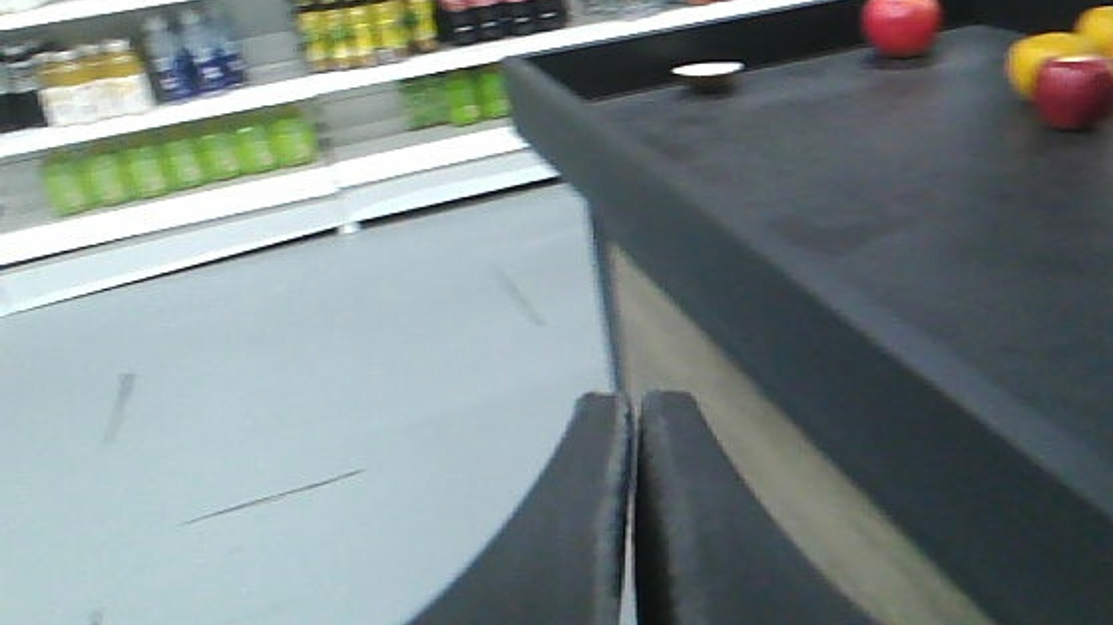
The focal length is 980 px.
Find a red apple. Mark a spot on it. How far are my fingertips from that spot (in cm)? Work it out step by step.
Where the fingertips would meet: at (631, 467), depth ~ 12.0 cm
Red apple: at (900, 18), depth ~ 128.2 cm
Ahead = object depth - fingertip depth = 128.2 - 12.0 = 116.2 cm
Right of the fingertips ~ 35.1 cm
Down from the fingertips ~ -29.4 cm
Total distance = sqrt(ahead**2 + right**2 + down**2) = sqrt(116.2**2 + 35.1**2 + (-29.4)**2) = 124.9 cm
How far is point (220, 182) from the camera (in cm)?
290.9
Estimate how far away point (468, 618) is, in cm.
7.1
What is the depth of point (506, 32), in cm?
304.9
